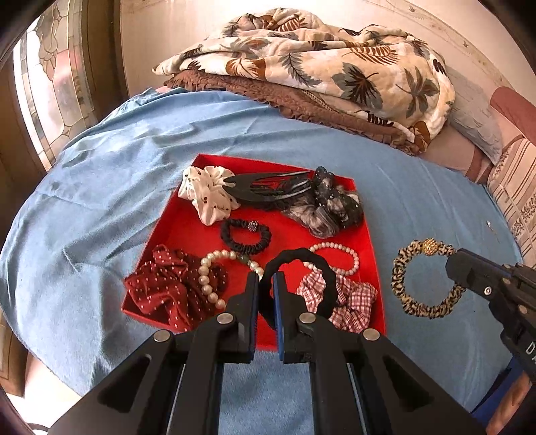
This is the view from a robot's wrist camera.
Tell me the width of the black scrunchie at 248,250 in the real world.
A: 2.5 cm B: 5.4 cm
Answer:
B
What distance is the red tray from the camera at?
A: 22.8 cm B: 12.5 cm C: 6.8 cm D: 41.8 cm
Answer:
A
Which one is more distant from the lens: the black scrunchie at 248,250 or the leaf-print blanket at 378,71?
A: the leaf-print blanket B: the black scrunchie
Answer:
A
